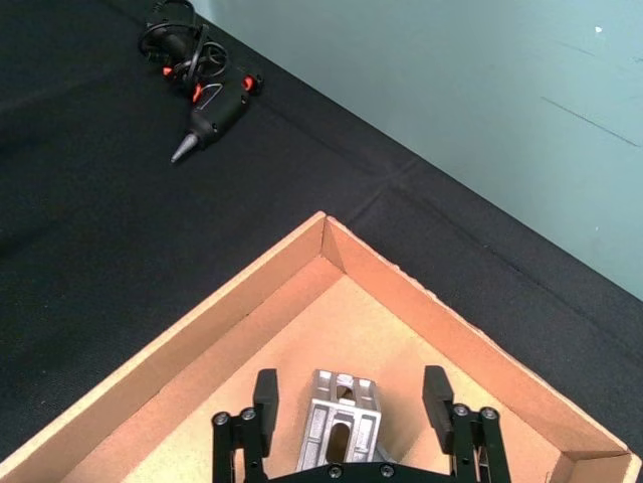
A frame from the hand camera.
Operator: Is pixel x=361, y=203 or the iron seen at x=341, y=422 the nearer one?
Robot: iron seen at x=341, y=422
Operator: Give me the depth of pixel x=305, y=256. Answer in millimetres. Just the number.
Robot: 255
Operator: Tell me if pixel x=311, y=370 is beyond 400 millimeters from the camera.
Robot: nope
Operator: What's the camera depth reading for pixel x=496, y=40 in millimetres? Just the number.
Robot: 496
Operator: I'd like the distance from the camera to pixel x=595, y=461. Answer in millimetres. Just the number.
Robot: 196
Operator: Can you see whether pixel x=617, y=100 or pixel x=498, y=78 is farther from the camera?
Robot: pixel x=498, y=78
